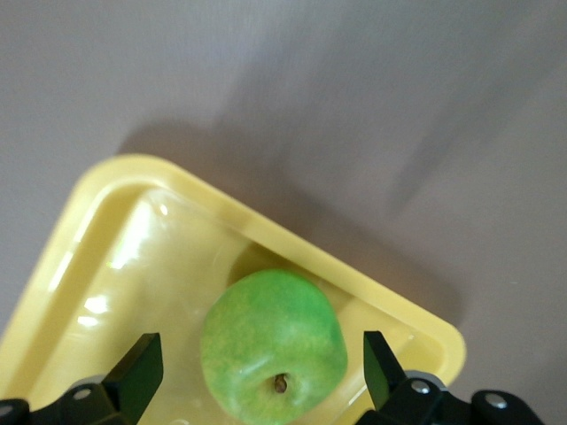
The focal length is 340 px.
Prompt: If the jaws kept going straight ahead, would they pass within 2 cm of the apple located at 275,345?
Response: yes

